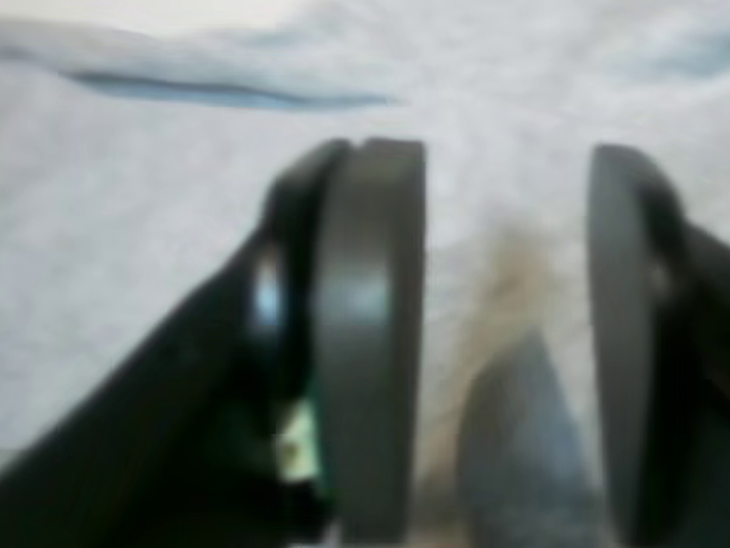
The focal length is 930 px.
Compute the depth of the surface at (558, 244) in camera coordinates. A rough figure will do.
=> 22 cm
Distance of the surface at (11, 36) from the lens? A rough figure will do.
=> 33 cm
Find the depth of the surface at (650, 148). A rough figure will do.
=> 22 cm
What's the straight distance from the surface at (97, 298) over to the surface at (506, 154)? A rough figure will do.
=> 13 cm
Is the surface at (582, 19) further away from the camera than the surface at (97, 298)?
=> no
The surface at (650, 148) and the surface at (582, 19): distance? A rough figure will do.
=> 4 cm
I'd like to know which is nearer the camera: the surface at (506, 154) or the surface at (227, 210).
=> the surface at (506, 154)
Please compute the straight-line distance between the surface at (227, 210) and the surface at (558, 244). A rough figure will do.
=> 10 cm
